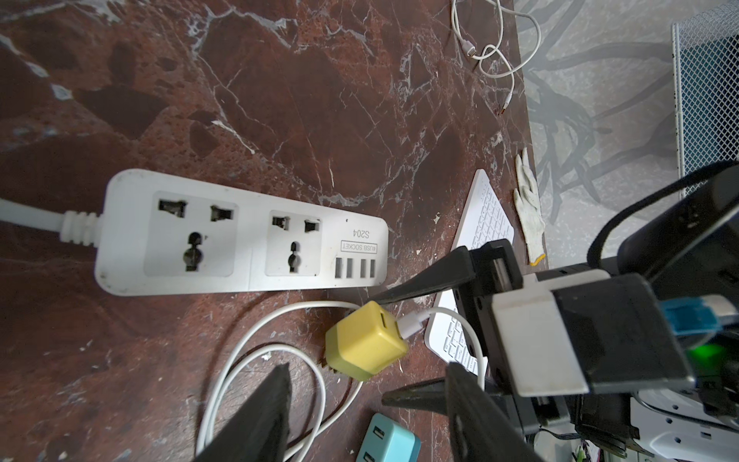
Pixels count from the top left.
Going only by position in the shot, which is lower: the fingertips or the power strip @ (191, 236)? the fingertips
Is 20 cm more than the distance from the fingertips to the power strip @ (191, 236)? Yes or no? yes
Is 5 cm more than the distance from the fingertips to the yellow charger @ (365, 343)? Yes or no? no
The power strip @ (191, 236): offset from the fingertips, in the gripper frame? left 8.1 cm, up 3.2 cm, forward 4.3 cm
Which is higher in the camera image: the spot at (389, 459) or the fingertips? the fingertips
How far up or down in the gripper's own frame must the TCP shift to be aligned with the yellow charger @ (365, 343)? down 4.8 cm
